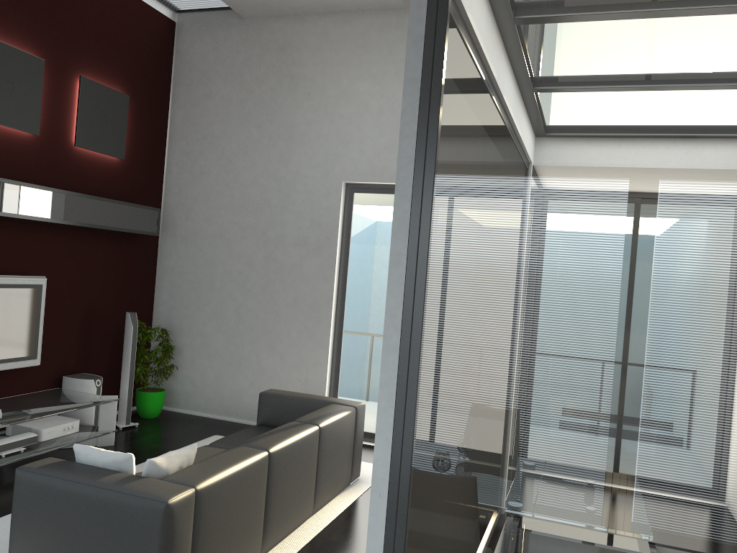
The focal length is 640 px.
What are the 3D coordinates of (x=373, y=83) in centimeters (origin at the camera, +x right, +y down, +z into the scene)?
(6, -200, 664)

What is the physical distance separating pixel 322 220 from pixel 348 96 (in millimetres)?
1338

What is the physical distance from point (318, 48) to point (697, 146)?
5.88 meters

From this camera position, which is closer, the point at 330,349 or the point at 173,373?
the point at 330,349

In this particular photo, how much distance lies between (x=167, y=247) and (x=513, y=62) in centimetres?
636

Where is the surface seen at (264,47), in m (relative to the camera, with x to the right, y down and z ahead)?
(-1.15, -2.54, 7.07)

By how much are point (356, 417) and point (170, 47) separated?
4900 mm

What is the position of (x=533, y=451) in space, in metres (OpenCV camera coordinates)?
(0.43, 0.45, 1.65)

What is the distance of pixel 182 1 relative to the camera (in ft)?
23.3

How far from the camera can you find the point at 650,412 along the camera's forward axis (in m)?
1.56

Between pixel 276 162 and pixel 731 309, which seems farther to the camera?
pixel 276 162

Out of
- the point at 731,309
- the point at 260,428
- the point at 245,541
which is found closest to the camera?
the point at 731,309

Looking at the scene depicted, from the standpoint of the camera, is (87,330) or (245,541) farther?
(87,330)

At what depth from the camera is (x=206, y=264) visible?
7.25 meters

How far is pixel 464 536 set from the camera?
1.70 metres

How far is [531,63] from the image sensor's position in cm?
167

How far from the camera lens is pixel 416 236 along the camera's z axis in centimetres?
176

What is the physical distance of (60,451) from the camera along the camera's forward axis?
5540mm

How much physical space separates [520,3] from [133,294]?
629cm

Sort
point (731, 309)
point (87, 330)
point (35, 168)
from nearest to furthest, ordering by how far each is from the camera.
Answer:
point (731, 309), point (35, 168), point (87, 330)

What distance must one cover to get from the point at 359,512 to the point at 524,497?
10.8 feet

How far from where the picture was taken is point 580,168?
1626 mm

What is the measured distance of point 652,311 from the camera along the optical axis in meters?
1.56
